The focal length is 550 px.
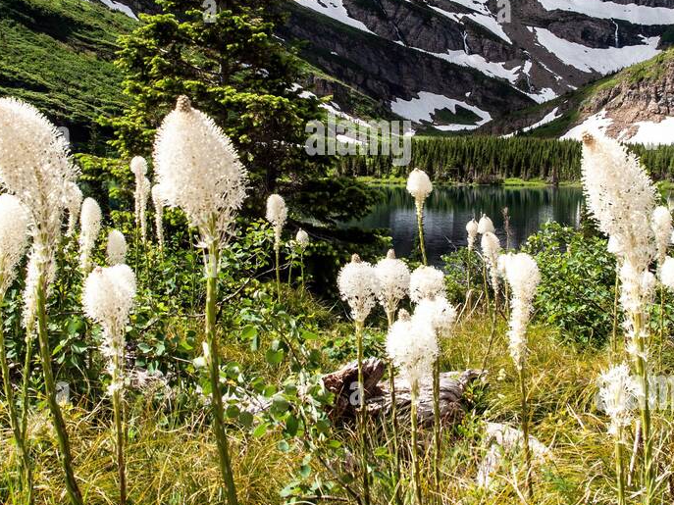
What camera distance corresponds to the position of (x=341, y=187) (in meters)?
13.2

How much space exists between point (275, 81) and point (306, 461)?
1111 cm

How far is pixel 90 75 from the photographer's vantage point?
63.3m

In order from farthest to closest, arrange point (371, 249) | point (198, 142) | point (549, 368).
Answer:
point (371, 249)
point (549, 368)
point (198, 142)

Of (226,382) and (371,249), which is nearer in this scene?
(226,382)

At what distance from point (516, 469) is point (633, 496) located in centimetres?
55

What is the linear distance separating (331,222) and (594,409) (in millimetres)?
9887

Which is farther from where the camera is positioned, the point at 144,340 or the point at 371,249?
the point at 371,249

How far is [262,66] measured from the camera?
13.1 meters

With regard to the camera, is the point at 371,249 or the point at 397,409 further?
the point at 371,249

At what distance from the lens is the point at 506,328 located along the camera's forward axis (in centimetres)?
699

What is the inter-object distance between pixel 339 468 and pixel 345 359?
2.45 m

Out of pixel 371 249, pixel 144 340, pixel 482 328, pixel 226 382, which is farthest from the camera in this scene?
pixel 371 249

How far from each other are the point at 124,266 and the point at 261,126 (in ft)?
32.6

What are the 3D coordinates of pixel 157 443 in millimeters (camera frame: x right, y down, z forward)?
(-1136, 1191, 3740)

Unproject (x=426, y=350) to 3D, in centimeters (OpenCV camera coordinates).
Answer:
(39, 41, 245)

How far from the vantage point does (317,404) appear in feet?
10.4

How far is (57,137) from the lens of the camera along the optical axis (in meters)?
1.90

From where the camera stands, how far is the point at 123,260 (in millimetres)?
3983

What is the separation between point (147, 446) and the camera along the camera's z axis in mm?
3655

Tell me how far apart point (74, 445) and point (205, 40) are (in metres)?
11.3

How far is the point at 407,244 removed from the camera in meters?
48.3

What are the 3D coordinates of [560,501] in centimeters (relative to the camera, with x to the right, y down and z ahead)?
(118, 129, 304)
